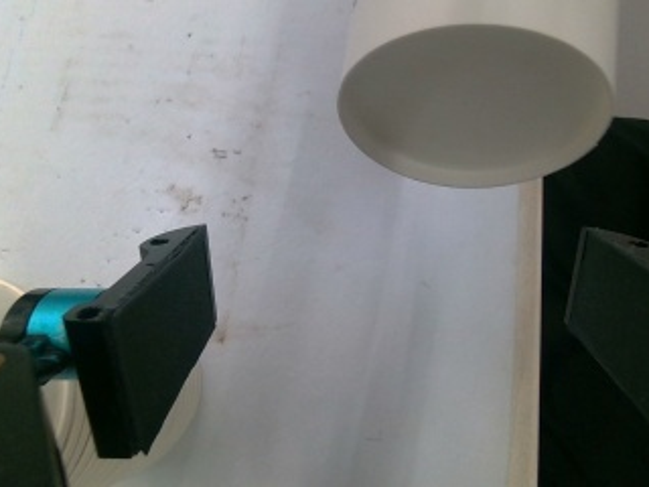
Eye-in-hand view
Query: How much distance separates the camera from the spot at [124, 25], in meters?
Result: 0.273 m
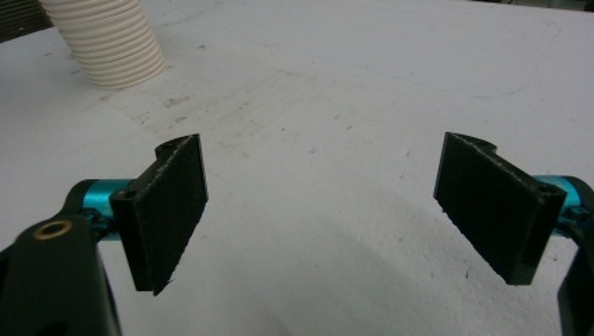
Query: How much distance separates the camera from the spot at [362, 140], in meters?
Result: 0.190 m
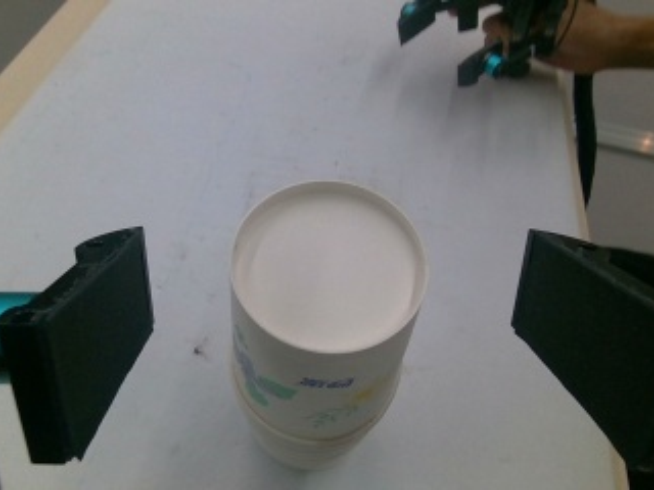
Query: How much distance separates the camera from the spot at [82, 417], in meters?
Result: 0.069 m
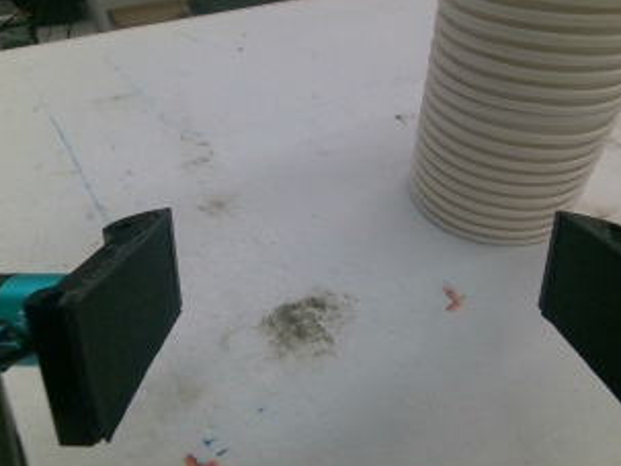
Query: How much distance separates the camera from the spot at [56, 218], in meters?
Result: 0.192 m
